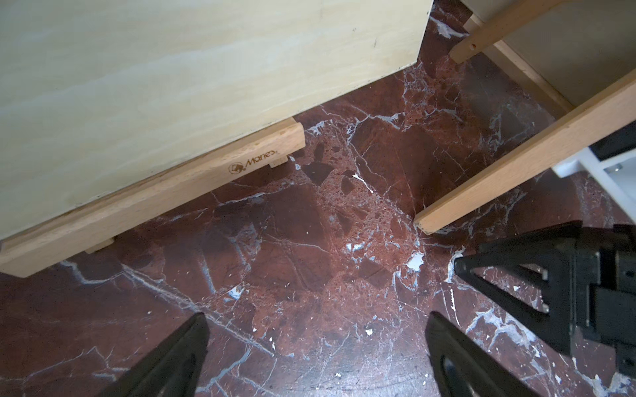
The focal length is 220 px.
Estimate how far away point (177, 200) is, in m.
0.155
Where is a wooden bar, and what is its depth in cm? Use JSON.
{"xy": [449, 210], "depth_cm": 20.1}
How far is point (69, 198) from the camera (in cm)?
13.5
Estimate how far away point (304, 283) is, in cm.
20.1
